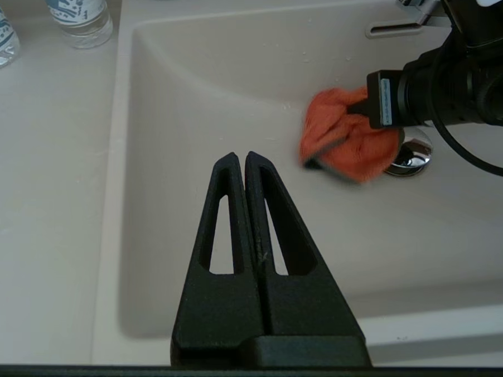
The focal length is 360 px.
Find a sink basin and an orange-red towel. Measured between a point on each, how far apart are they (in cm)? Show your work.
Sink basin: at (440, 241), depth: about 36.0 cm
Orange-red towel: at (351, 149), depth: about 36.7 cm
Offset in the image plane: about 12.8 cm
Depth offset = 36.7 - 36.0 = 0.7 cm
Straight-line distance = sqrt(offset in the image plane^2 + depth offset^2) = sqrt(12.8^2 + 0.7^2) = 12.8 cm
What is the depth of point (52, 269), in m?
0.31
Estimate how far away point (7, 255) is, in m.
0.32
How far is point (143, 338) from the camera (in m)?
0.21
